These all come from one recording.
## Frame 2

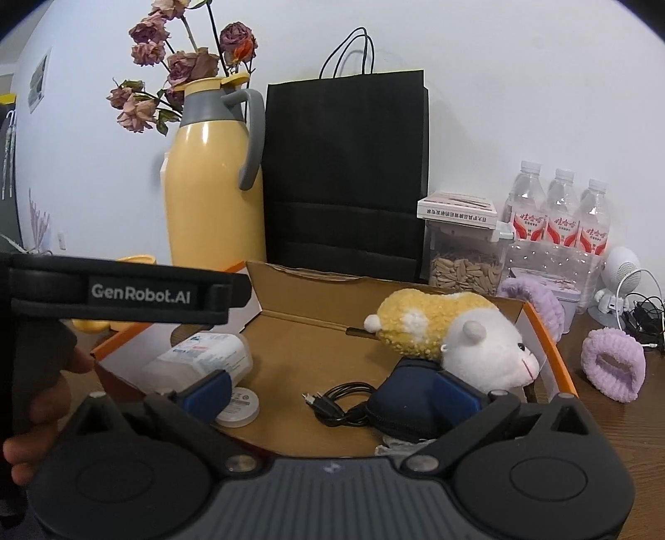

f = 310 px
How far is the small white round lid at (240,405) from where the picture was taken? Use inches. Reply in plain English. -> I'd say 9.1 inches.
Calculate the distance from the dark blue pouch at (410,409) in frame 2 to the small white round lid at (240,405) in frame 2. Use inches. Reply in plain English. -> approx 5.4 inches
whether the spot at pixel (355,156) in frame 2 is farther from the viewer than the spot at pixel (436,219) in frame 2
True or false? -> true
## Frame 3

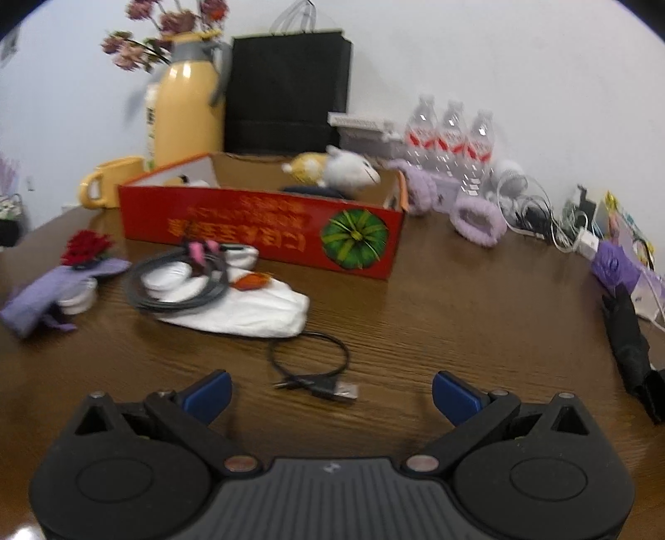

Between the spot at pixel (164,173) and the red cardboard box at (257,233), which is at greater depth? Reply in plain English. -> My answer is the spot at pixel (164,173).
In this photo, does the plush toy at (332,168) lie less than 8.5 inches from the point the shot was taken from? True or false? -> false
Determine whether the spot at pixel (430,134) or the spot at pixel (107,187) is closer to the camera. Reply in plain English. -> The spot at pixel (107,187), it seems.
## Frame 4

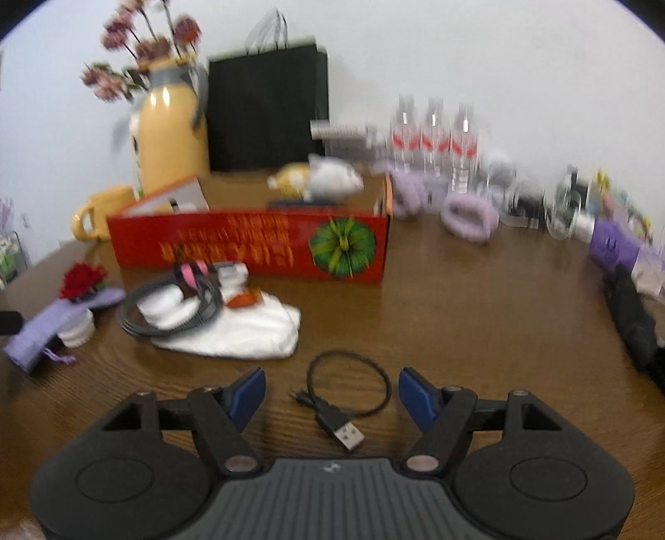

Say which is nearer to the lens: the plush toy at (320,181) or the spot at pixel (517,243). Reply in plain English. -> Pretty sure it's the plush toy at (320,181).
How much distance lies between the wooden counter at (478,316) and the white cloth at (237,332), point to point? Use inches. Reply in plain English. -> ~7.9 inches
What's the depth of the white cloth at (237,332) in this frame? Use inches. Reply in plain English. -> The camera is 8.1 inches from the white cloth at (237,332).
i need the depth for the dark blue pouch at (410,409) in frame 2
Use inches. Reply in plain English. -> Close to 6.5 inches.
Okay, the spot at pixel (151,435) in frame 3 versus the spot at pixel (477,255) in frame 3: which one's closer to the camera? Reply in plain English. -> That would be the spot at pixel (151,435) in frame 3.
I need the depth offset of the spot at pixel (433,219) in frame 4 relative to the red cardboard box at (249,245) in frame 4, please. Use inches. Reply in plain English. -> Depth difference is 7.9 inches.
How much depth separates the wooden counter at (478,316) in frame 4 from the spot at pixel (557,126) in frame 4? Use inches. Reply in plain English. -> Around 9.1 inches, I think.
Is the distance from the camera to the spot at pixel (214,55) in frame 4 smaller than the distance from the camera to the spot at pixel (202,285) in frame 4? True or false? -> false
